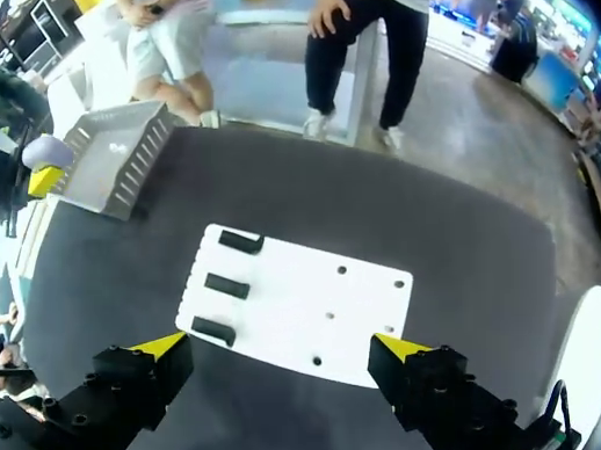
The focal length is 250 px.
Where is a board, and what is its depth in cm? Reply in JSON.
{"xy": [306, 310], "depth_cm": 30.2}
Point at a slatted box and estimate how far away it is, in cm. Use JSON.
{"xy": [111, 152], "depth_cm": 41.6}
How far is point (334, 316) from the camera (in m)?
0.297
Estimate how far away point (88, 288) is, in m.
0.334
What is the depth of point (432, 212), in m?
0.327
